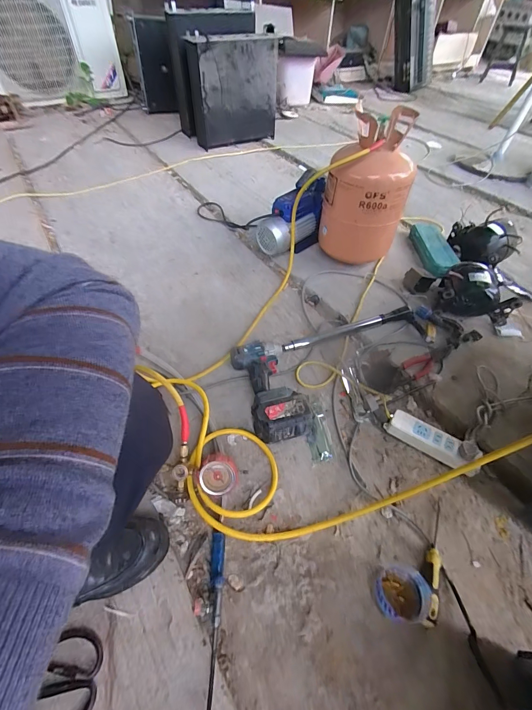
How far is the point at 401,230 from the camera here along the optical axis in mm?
1229

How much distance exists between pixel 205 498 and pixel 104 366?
1.637 ft

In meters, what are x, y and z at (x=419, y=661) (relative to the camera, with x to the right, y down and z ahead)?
(0.231, 0.461, 0.489)

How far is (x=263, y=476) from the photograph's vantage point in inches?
25.96

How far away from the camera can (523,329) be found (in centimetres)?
91.3

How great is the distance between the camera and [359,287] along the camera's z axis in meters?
1.002

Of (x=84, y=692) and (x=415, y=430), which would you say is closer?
(x=84, y=692)

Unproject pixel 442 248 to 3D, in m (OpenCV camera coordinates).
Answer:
(0.612, -0.369, 1.126)

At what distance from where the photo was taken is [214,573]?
20.87 inches

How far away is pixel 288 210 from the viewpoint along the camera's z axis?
1021 mm

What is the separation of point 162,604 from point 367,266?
0.992m

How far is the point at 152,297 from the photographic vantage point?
100.5 centimetres

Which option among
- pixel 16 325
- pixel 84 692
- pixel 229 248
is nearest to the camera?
pixel 16 325

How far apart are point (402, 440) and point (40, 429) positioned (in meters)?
0.713

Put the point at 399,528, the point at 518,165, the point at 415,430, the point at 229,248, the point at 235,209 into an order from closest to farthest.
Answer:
the point at 399,528
the point at 415,430
the point at 229,248
the point at 235,209
the point at 518,165

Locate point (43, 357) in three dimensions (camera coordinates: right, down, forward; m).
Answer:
(-0.106, 0.001, 0.154)

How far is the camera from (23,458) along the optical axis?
0.430 feet

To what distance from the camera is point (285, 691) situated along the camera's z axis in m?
0.470

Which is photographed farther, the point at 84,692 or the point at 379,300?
the point at 379,300

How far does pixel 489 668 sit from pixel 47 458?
0.692 metres

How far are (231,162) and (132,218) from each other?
2.254ft

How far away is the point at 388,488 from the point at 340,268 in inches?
27.10
